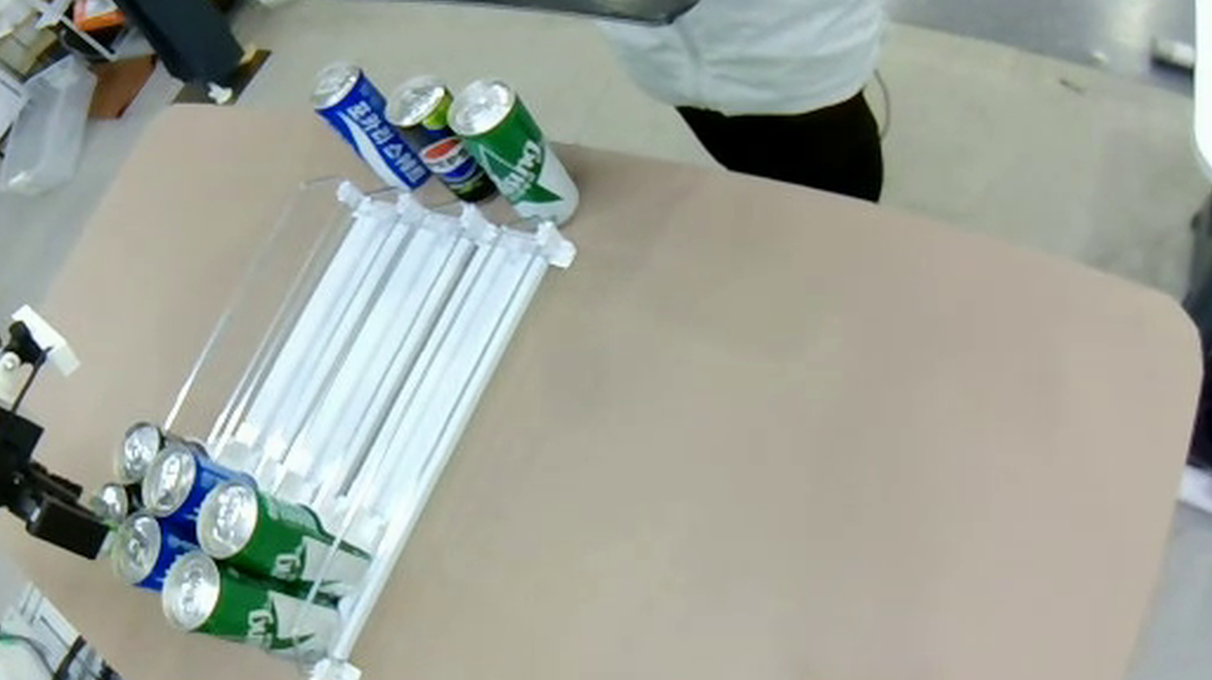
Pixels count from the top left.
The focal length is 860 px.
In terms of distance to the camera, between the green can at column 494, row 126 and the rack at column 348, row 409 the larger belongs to the rack.
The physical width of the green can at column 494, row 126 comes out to 5 cm.
